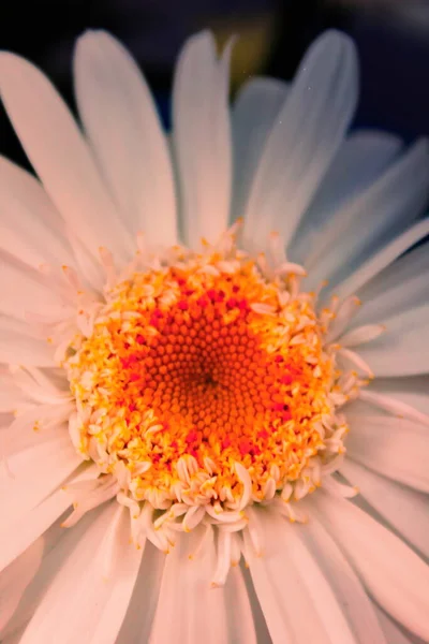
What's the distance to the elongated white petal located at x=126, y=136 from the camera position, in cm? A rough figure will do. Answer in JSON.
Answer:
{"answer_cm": 11}
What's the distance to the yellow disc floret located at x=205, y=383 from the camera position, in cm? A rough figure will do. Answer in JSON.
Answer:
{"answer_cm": 11}
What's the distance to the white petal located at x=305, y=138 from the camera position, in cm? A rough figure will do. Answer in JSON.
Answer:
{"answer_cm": 11}
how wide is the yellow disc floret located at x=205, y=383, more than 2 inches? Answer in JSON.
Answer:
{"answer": false}
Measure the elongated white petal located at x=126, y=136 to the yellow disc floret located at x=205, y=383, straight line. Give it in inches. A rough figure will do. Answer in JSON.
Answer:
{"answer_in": 1}
